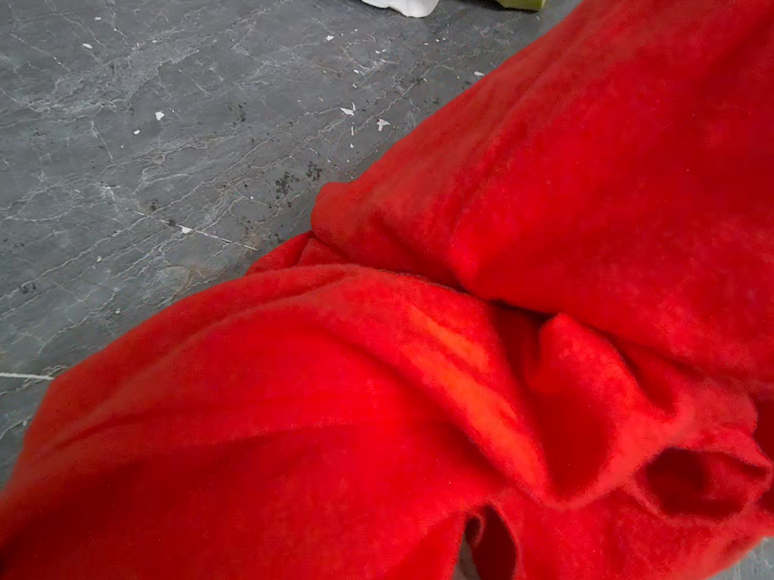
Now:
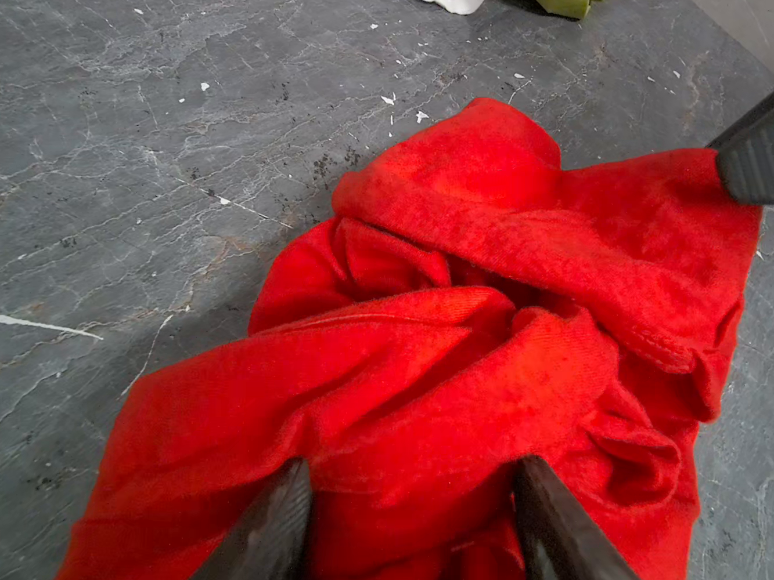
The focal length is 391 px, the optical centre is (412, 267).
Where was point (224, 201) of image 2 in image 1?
[185, 230]
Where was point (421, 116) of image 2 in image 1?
[382, 124]
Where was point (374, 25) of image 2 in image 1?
[329, 37]
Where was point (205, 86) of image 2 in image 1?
[160, 115]
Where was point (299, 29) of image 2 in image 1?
[254, 48]
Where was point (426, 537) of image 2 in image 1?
moved
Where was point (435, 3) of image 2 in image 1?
[390, 8]
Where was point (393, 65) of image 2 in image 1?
[351, 75]
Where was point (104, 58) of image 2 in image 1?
[54, 97]
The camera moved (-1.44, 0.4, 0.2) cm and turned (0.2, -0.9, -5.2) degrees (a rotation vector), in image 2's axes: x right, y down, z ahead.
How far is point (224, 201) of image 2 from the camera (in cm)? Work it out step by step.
Match in image 1: (185, 230)
Lens distortion: small
With the camera's turn undone = (185, 230) rotated by (-0.2, 0.9, 5.2) degrees = (197, 212)
Shift in x = 197 - 224 = -27 px
Pixels from centre = 197 - 412 = -215 px
Depth = (focal length × move right - pixels from centre × move ahead) / shift = (391 × (-1.44) - (-215) × 0.2) / (-27) = (-563.04 - (-43)) / (-27) = -520.04 / (-27) = 19.3 cm
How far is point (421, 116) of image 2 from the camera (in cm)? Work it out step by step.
Match in image 1: (382, 124)
Lens distortion: small, but non-square pixels can throw off triangulation
Depth ≈ 27.0 cm
